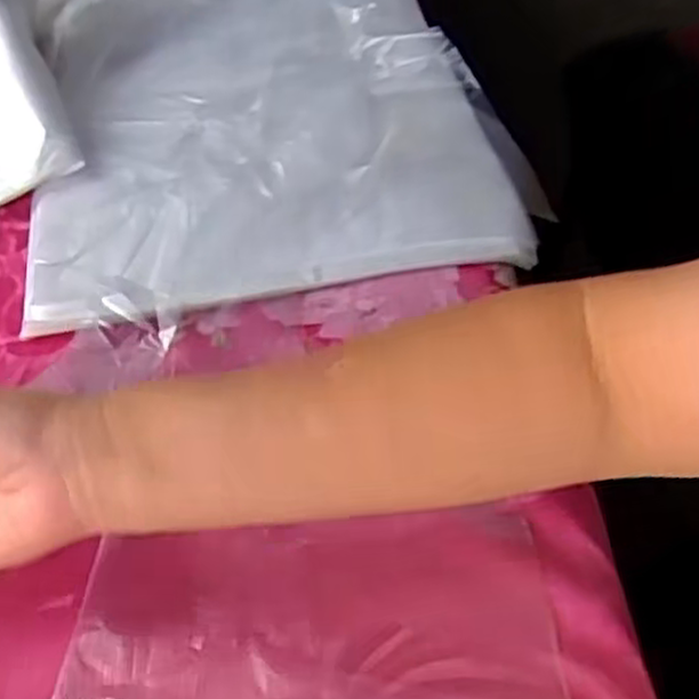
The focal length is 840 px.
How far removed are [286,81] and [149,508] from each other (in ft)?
1.28

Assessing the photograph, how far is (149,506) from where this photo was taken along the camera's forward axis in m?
0.31

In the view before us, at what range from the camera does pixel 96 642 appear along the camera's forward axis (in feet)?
1.12

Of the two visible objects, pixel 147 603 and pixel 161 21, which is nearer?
pixel 147 603

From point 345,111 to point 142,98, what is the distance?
0.15 meters

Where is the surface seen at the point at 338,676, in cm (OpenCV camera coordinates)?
(-0.6, 12.9, 33.4)

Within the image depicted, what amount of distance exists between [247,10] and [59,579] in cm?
49.6

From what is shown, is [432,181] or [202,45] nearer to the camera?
[432,181]

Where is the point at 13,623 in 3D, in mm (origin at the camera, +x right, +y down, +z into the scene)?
(-147, 119, 351)

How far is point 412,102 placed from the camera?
597mm

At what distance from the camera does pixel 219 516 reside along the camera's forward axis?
32.1 cm

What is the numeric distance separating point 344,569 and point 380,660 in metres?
0.04

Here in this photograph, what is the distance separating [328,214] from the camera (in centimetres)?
51.4

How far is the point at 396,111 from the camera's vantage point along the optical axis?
1.925 ft

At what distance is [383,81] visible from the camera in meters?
0.62

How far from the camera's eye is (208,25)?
2.202 feet

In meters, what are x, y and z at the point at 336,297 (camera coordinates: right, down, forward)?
(-0.009, -0.030, 0.477)

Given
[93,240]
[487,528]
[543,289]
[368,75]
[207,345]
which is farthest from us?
[368,75]

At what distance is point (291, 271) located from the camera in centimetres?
48.8

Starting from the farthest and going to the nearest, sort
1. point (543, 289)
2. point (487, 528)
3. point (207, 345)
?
point (207, 345), point (487, 528), point (543, 289)

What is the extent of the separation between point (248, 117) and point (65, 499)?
35.6 cm

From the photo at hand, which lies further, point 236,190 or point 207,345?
point 236,190

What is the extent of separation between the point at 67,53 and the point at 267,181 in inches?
8.68
